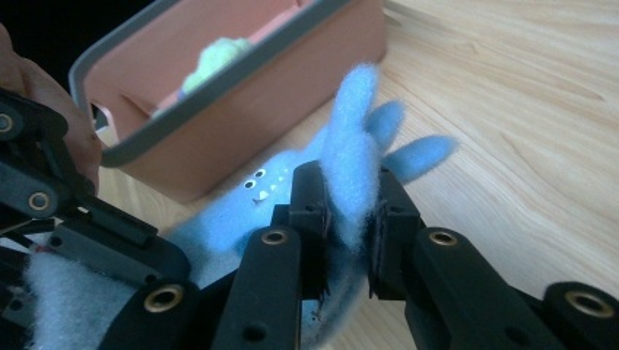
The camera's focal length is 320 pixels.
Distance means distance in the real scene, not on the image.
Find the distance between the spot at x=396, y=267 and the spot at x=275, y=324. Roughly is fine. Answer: ~4 centimetres
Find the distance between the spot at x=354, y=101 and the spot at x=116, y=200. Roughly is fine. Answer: ~31 centimetres
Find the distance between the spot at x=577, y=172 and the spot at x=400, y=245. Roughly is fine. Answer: ~18 centimetres
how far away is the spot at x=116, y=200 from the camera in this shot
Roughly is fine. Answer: ~32 centimetres
